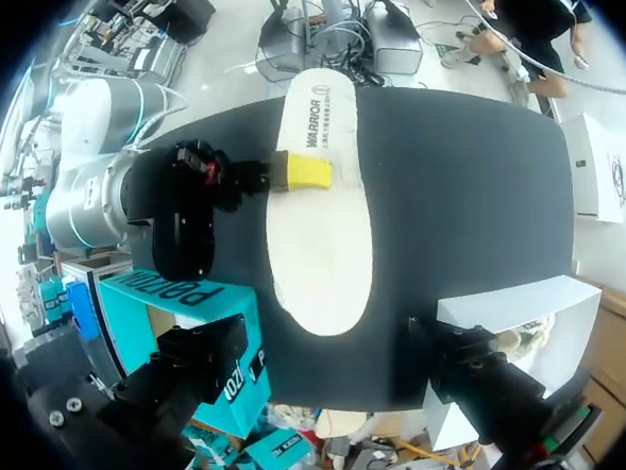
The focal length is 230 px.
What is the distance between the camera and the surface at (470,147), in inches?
Around 12.1 inches.
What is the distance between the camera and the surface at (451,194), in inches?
Around 12.8 inches.
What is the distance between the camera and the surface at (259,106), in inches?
Around 15.1 inches.
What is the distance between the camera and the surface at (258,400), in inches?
Around 14.6 inches.
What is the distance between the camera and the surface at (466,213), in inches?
Around 12.7 inches.
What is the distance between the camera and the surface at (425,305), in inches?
Around 13.8 inches.
